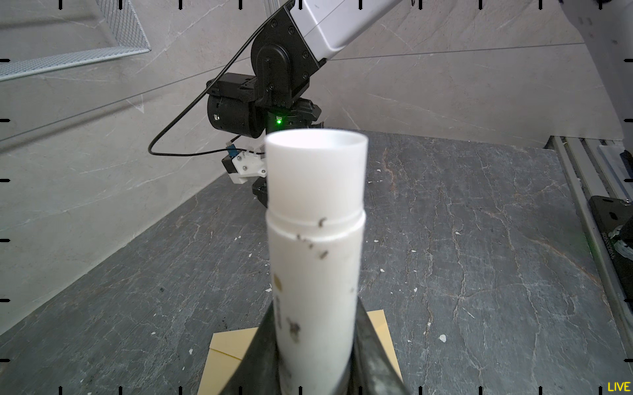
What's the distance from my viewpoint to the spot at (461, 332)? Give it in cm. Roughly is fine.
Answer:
25
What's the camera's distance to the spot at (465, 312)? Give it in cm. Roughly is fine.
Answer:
26
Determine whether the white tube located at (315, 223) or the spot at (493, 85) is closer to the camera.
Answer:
white tube located at (315, 223)
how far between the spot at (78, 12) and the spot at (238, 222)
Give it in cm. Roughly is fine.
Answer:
41
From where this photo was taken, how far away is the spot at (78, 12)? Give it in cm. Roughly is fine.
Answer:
36
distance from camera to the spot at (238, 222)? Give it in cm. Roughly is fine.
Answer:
44
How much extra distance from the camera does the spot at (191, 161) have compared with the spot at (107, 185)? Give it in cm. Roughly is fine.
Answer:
13
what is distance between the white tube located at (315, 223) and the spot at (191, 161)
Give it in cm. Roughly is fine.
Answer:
61
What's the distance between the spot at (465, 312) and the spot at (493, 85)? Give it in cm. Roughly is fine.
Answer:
49
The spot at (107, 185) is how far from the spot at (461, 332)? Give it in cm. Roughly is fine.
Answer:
62
